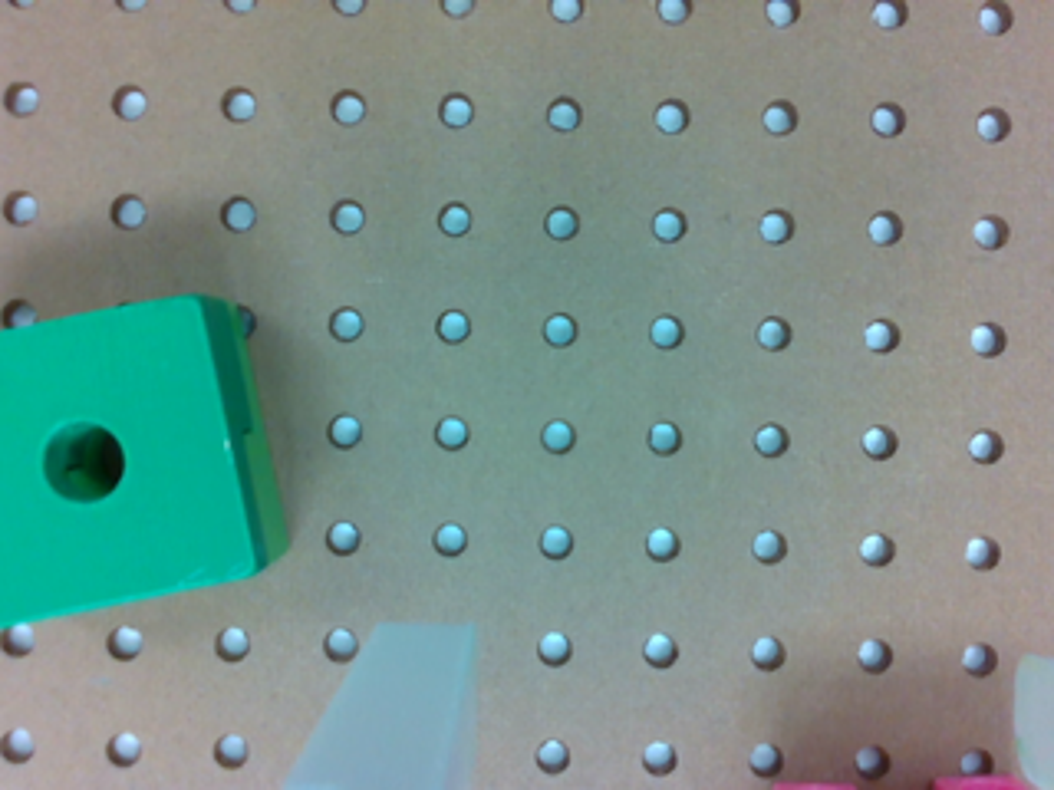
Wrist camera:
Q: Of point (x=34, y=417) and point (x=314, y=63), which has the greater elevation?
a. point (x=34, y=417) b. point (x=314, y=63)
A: a
